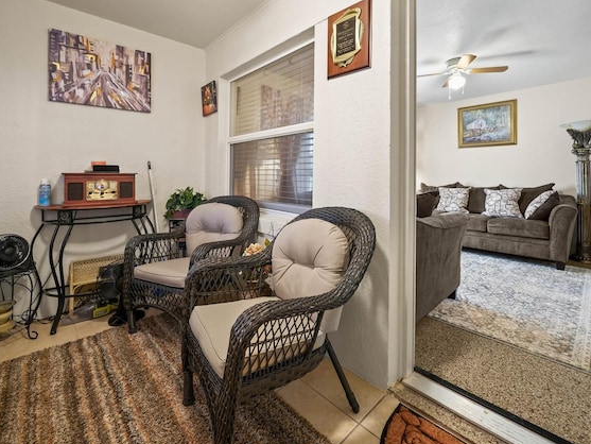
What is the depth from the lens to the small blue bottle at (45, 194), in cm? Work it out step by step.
Edge pixels: (44, 178), (44, 206)
True size across the view ≈ 21.5 cm
Size in pixels = 206 − 178 = 28 px
Focal length ≈ 280 px
Depth = focal length × true size ÷ size in pixels = 280 × 21.5 ÷ 28 = 215.0 cm
